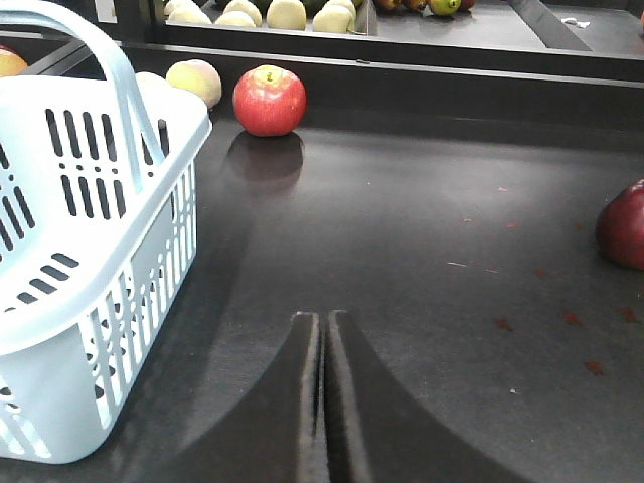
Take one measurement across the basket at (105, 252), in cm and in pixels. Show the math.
Physical size ≈ 24.2 cm
Edges: (105, 35), (105, 439)
Size in the image = 439 - 35 = 404 px
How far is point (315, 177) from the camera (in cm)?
61.8
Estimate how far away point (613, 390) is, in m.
0.377
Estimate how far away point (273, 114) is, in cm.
65.5
